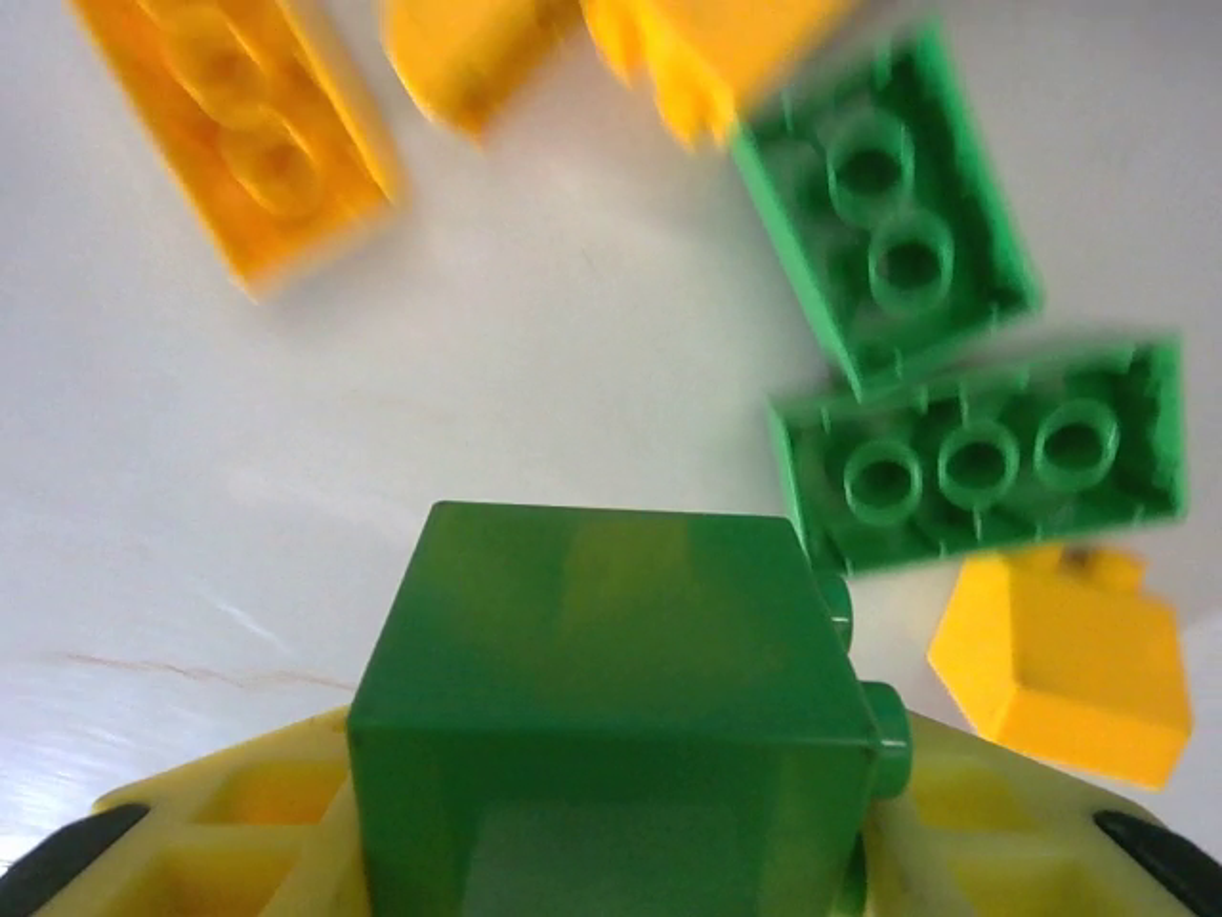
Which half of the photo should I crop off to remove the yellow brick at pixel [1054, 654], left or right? right
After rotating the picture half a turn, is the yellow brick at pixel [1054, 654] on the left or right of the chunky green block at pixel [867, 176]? left
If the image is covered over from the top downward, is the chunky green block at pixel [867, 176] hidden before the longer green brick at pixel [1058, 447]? yes
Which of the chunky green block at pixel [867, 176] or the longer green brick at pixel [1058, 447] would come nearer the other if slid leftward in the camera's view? the longer green brick
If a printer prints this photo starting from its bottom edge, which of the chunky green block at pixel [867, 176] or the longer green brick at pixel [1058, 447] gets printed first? the longer green brick
